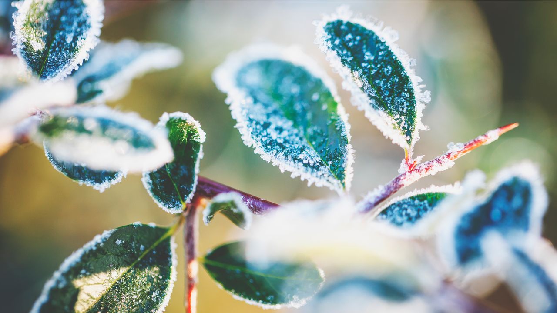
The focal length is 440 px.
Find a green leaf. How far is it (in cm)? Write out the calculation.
Position in the image: (289, 113)
Edge pixels: (236, 53), (349, 184)
Size in pixels = sqrt((349 - 236)^2 + (184 - 53)^2) = 173 px
Physical size: about 2.4 cm
Distance from the camera = focal length * physical size / size in pixels = 440 * 2.4 / 173 = 6.1 cm
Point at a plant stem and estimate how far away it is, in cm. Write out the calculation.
Position in the image: (427, 170)
Edge pixels: (360, 206), (517, 123)
Size in pixels = sqrt((517 - 360)^2 + (206 - 123)^2) = 178 px
Physical size: about 2.5 cm
Distance from the camera = focal length * physical size / size in pixels = 440 * 2.5 / 178 = 6.2 cm
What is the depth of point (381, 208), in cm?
6.1
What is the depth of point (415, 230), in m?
0.056
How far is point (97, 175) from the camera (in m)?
0.058
